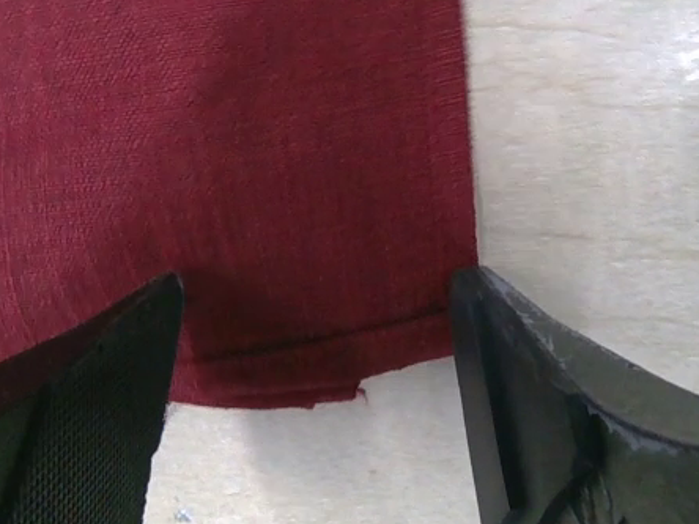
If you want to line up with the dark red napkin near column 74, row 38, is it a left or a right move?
Left.

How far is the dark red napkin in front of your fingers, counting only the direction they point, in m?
0.035 m.

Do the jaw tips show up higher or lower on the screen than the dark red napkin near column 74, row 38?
Lower.

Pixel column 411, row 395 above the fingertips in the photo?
No.

